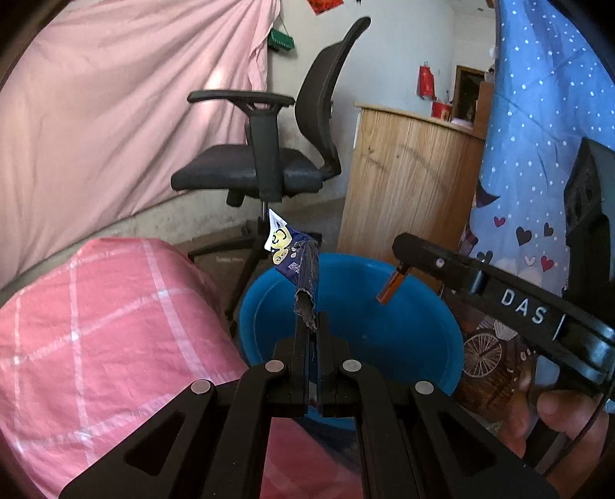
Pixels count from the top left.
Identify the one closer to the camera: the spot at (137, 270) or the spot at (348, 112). The spot at (137, 270)
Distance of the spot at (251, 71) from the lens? About 81.0 centimeters
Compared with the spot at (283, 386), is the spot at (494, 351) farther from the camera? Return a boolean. True
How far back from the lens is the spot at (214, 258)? About 103.6 centimeters
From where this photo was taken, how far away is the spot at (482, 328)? About 30.8 centimeters
